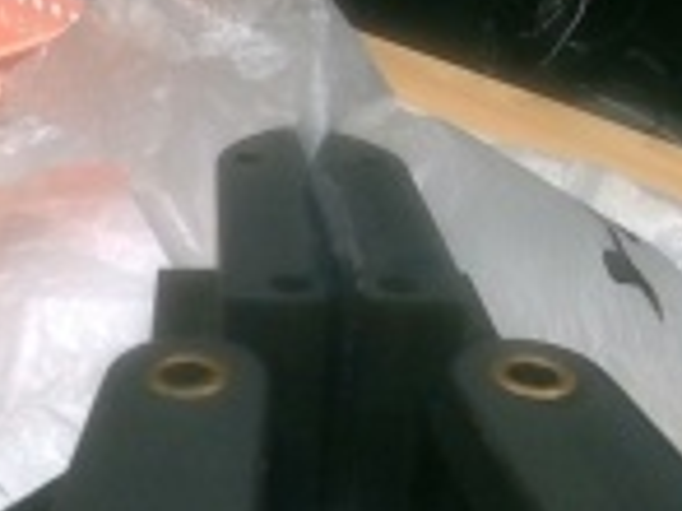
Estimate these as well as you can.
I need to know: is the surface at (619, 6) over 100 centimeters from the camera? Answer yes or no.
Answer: yes
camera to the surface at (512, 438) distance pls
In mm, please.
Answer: 70 millimeters.
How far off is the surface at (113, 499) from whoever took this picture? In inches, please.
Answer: The depth is 2.4 inches.
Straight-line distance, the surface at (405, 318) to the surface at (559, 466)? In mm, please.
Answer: Roughly 19 millimeters in a straight line.
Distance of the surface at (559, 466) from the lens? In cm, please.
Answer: Close to 6.7 centimeters.
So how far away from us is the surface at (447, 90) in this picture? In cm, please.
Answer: I'd estimate 56.1 centimeters.
